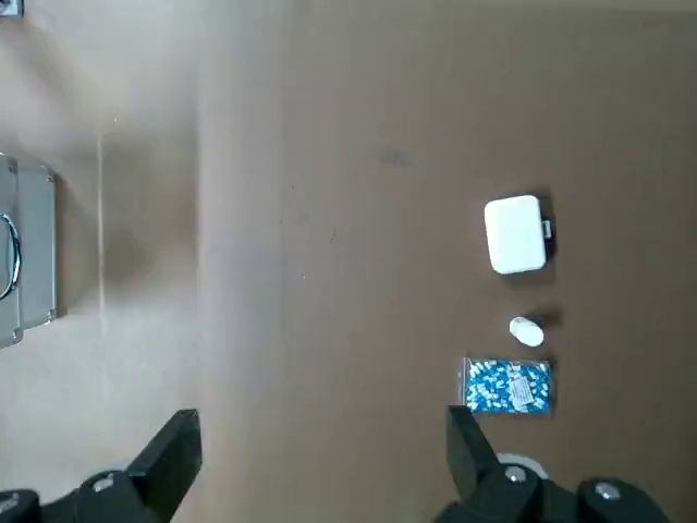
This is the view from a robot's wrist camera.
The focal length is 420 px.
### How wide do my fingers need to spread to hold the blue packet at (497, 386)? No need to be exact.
It's about 8 centimeters across.

